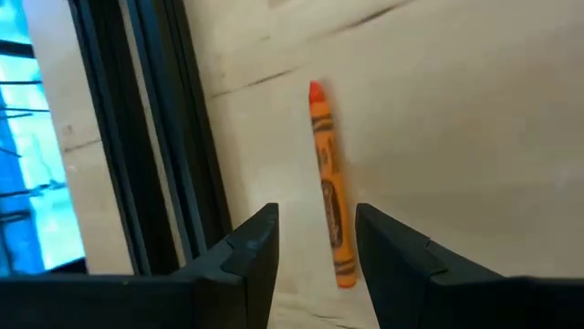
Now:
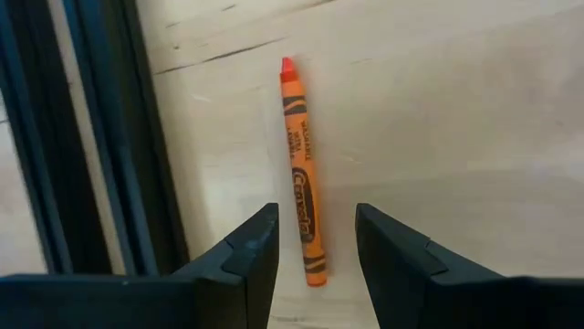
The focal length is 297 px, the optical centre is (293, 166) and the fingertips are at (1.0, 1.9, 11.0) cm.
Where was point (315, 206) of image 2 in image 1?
[342, 215]
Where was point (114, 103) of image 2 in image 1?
[175, 127]
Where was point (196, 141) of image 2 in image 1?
[241, 156]
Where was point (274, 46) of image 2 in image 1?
[303, 70]
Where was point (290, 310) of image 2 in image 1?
[326, 309]
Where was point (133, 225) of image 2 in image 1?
[192, 229]
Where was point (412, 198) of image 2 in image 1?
[434, 209]
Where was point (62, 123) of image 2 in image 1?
[138, 143]
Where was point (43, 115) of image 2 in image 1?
[125, 137]
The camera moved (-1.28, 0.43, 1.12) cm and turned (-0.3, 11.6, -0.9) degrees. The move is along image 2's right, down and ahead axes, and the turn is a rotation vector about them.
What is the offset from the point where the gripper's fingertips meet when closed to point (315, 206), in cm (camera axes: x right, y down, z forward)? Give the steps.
Match in image 1: (342, 215)
Lens distortion: small
Corrected for the turn = (342, 215) rotated by (0.3, -11.6, 0.9) degrees = (281, 213)
Disparity in x = 281 − 315 = -34 px
Pixels from centre = 281 − 293 = -12 px
Depth = (focal length × move right − pixels from centre × move ahead) / disparity = (297 × (-1.28) − (-12) × 1.12) / (-34) = (-380.16 − (-13.44)) / (-34) = -366.72 / (-34) = 10.8 cm
Right of the camera = (x − centre x) × depth / focal length = (315 − 293) × 10.8 / 297 = 0.8 cm
Down from the camera = (y − centre y) × depth / focal length = (206 − 166) × 10.8 / 297 = 1.5 cm
Offset = (right, down, depth) − fingertips = (0.8, 1.5, 10.8) − (1.0, 1.9, 11.0) = (-0.2, -0.4, -0.2) cm
Between the fingers? yes
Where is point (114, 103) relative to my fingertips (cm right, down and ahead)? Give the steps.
Match in image 1: (175, 127)
Lens distortion: small, but there's too little parallax to triangulate reliably
Depth ≈ 12.1 cm
Right of the camera = (x − centre x) × depth / focal length = (114 − 293) × 12.1 / 297 = -7.3 cm
Down from the camera = (y − centre y) × depth / focal length = (103 − 166) × 12.1 / 297 = -2.6 cm
Offset = (right, down, depth) − fingertips = (-7.3, -2.6, 12.1) − (1.0, 1.9, 11.0) = (-8.3, -4.5, 1.1) cm
Between the fingers? no
